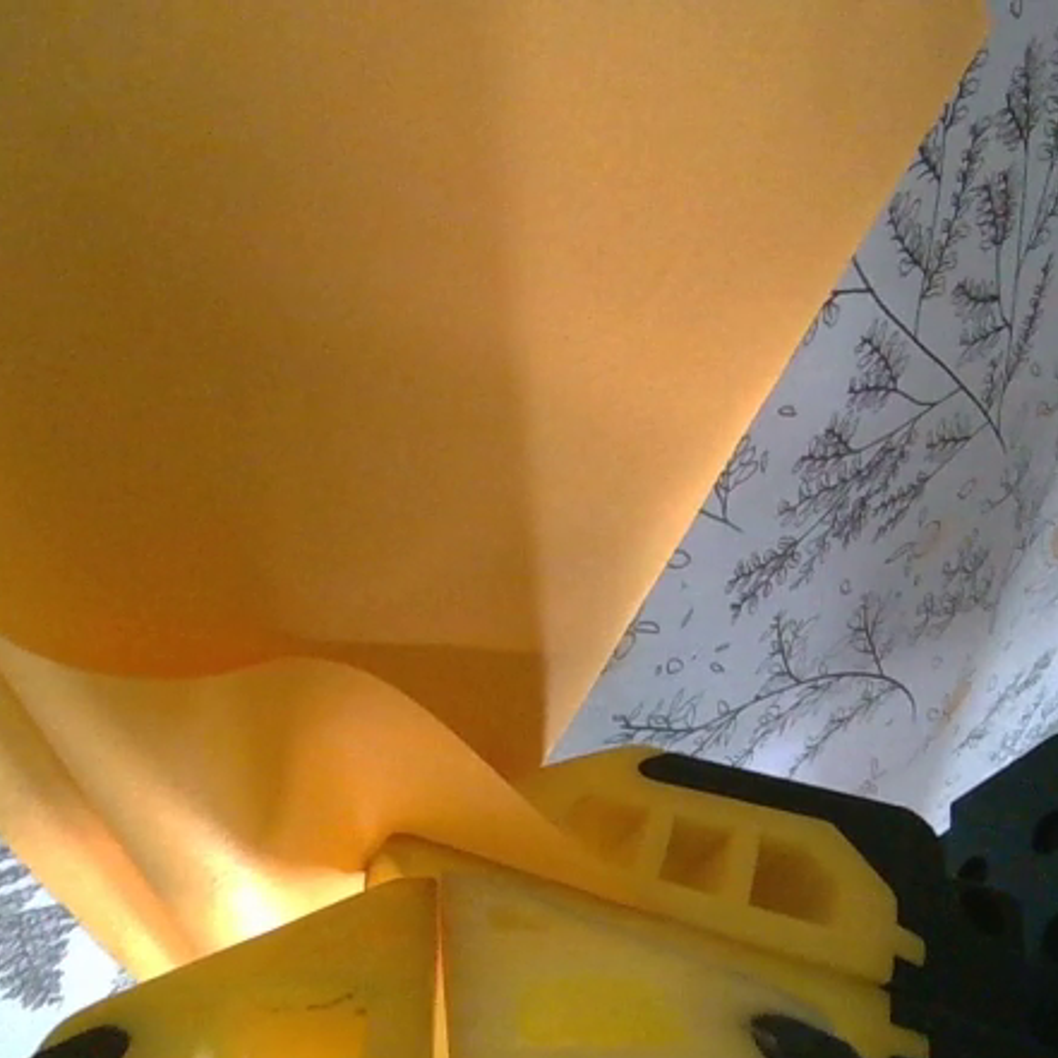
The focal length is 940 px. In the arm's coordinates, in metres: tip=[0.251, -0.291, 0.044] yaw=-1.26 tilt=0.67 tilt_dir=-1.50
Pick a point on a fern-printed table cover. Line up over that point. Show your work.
Fern-printed table cover: pixel (924, 576)
Where the gripper would land: (321, 787)
Gap right in the picture ≈ 0.155 m
Gap up in the picture ≈ -0.038 m (measured parallel to the ground, though from here the point appears above the landing spot)
Picture right, in the arm's axes = (cos(yaw), sin(yaw)) = (cos(-1.26), sin(-1.26)) = (0.306, -0.952)
Picture up, in the arm's axes = (-sin(yaw), cos(yaw)) = (0.952, 0.306)
Move = gap right × picture right + gap up × picture up = 0.155 × (0.306, -0.952) + (-0.038) × (0.952, 0.306) = (0.011, -0.159) m
New position = tip + move = (0.251, -0.291) + (0.011, -0.159) = (0.262, -0.450) m
Length of the move = √(0.011² + (-0.159)²) = 0.159 m
Lined up to begin with (within 0.02 m)? 0.159 ≥ 0.02, so no
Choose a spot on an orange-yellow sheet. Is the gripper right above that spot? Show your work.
Orange-yellow sheet: pixel (344, 337)
Where the gripper would land: (321, 787)
Gap right in the picture ≈ 0.009 m
Gap up in the picture ≈ 0.051 m
Picture right, in the arm's axes = (cos(yaw), sin(yaw)) = (cos(-1.26), sin(-1.26)) = (0.306, -0.952)
Picture up, in the arm's axes = (-sin(yaw), cos(yaw)) = (0.952, 0.306)
Move = gap right × picture right + gap up × picture up = 0.009 × (0.306, -0.952) + 0.051 × (0.952, 0.306) = (0.051, 0.007) m
New position = tip + move = (0.251, -0.291) + (0.051, 0.007) = (0.302, -0.284) m
Length of the move = √(0.051² + 0.007²) = 0.051 m
Lined up (within 0.02 m)? 0.051 ≥ 0.02, so no
